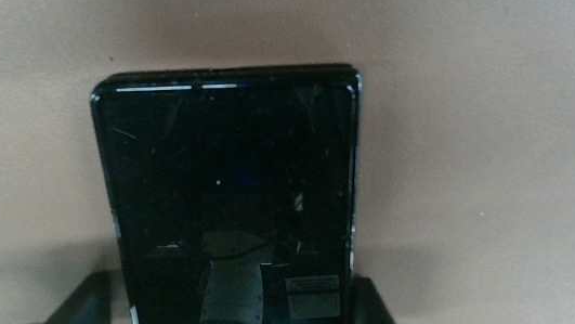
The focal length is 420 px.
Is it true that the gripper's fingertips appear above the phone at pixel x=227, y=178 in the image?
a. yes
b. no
b
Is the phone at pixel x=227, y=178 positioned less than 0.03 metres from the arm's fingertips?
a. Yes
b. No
b
